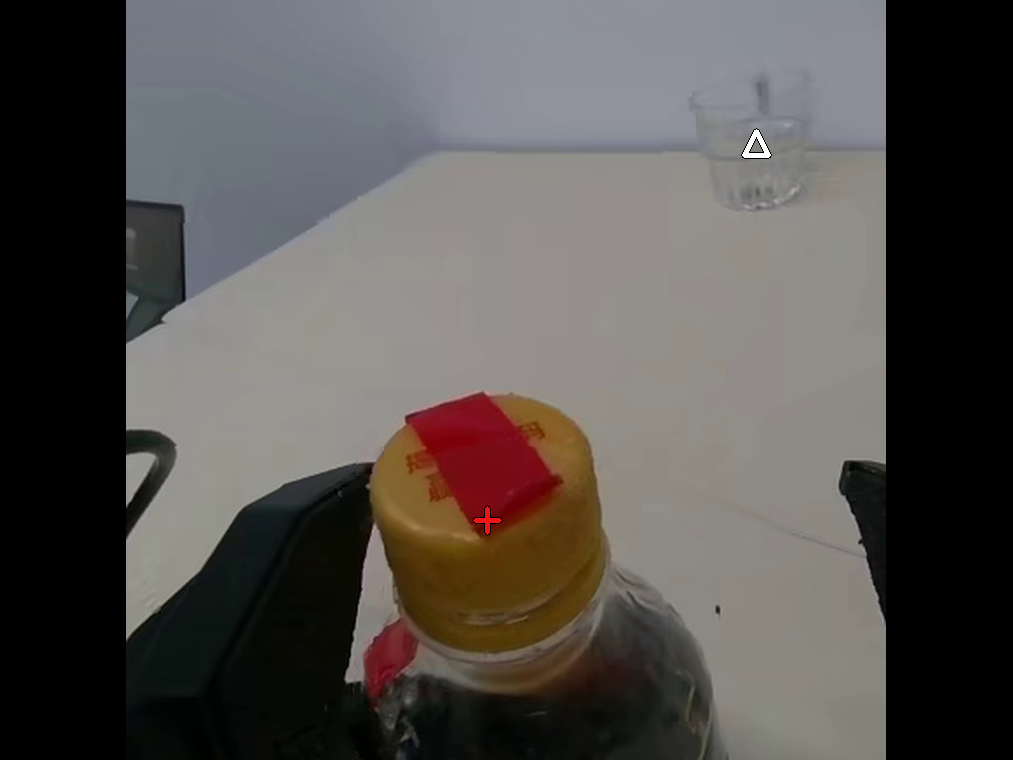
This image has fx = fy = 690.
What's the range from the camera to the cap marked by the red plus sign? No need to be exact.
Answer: The depth is 8 centimeters.
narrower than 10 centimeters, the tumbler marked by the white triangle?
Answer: Yes
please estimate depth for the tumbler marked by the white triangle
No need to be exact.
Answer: The tumbler marked by the white triangle sits about 48 centimeters away.
